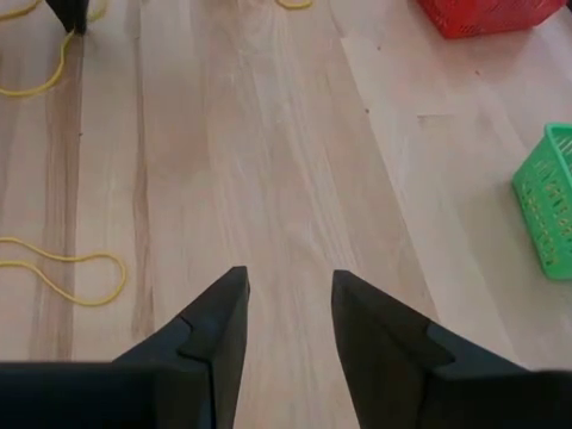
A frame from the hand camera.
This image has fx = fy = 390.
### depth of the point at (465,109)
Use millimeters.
approximately 370 millimeters

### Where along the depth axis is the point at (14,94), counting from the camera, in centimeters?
approximately 28.1 centimeters

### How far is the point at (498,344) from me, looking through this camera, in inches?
approximately 10.6 inches

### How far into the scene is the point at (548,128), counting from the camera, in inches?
approximately 11.5 inches

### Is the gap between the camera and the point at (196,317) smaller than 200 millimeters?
yes

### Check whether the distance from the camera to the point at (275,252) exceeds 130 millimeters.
yes

